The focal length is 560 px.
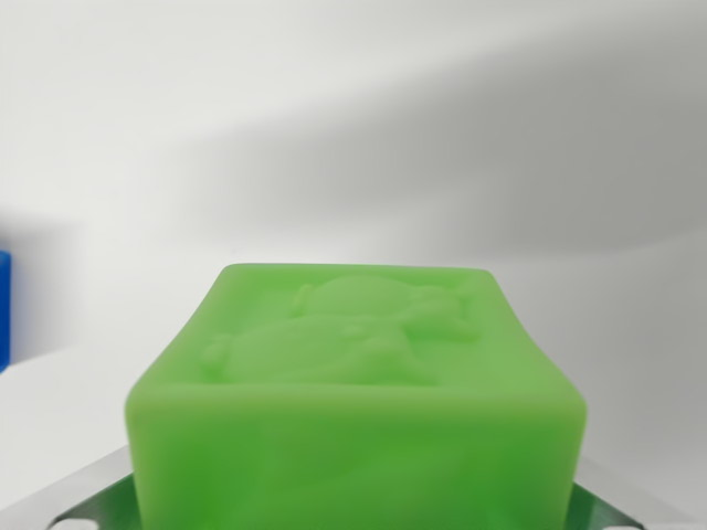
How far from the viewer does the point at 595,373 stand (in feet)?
0.808

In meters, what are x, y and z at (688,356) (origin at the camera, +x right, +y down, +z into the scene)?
(0.141, 0.039, 0.243)

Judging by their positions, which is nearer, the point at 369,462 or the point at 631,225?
the point at 369,462

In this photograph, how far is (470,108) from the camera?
214mm

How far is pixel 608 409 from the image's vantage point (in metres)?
0.251

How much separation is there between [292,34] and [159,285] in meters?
0.114

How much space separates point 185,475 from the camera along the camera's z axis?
72mm

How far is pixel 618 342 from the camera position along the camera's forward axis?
242 millimetres

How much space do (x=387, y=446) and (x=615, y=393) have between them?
0.212 metres

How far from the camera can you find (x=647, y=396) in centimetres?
24.9

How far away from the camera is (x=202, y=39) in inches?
8.18

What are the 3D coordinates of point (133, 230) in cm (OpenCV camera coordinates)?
(-9.4, -1.5, 22.9)

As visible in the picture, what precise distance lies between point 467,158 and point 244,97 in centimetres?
8.9

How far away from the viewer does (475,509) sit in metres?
0.076

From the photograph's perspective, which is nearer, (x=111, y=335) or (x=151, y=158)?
(x=151, y=158)

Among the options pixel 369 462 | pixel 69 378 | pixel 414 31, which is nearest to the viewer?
pixel 369 462

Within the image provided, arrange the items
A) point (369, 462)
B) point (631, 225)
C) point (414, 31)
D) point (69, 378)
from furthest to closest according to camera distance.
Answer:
point (69, 378), point (631, 225), point (414, 31), point (369, 462)

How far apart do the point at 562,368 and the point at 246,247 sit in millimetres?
146

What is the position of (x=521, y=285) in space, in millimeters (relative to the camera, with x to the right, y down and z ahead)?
(67, 8, 234)

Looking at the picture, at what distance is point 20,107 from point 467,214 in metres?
0.178

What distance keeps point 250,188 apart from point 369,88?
61mm

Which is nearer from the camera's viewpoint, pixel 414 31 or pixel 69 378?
pixel 414 31

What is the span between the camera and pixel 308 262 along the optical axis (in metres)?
0.232
